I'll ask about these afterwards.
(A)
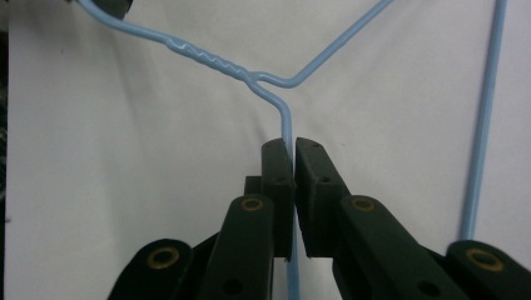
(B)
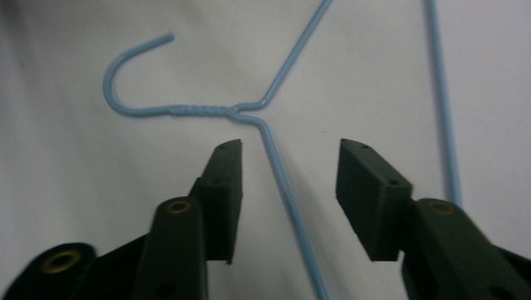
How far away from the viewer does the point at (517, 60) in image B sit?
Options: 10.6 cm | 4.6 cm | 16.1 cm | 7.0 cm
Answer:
16.1 cm
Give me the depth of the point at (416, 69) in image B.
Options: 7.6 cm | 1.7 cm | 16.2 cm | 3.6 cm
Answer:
16.2 cm
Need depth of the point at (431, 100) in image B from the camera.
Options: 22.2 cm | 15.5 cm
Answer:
15.5 cm
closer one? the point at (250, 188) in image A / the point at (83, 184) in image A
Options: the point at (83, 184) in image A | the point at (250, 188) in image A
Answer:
the point at (250, 188) in image A
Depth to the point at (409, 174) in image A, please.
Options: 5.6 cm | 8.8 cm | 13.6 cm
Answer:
13.6 cm
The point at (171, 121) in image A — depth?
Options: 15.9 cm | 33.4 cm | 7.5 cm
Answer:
15.9 cm
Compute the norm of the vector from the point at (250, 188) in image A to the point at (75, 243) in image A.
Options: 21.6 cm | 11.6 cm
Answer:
11.6 cm
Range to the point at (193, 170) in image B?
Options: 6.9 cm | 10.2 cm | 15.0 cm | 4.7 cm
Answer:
15.0 cm
